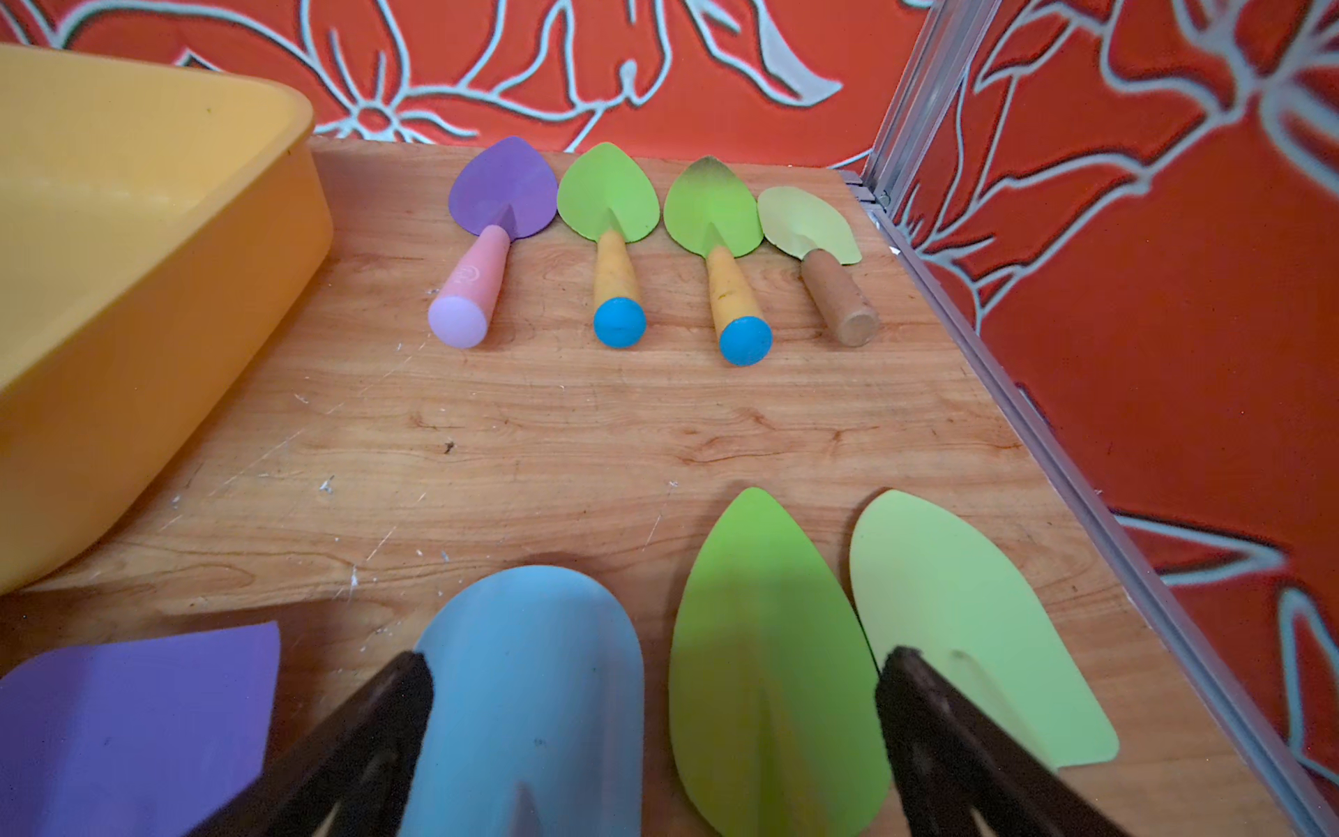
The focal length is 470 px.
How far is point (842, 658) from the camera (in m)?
0.164
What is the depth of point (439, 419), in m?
0.216
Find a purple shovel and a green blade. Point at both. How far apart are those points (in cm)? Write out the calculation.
Purple shovel: pixel (504, 193), depth: about 32.9 cm
Green blade: pixel (774, 722), depth: about 15.3 cm
Gap in the image plane: about 27.7 cm
Depth gap = 32.9 - 15.3 = 17.6 cm
Distance = sqrt(gap in the image plane^2 + depth gap^2) = sqrt(27.7^2 + 17.6^2) = 32.8 cm
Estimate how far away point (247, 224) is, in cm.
19.2
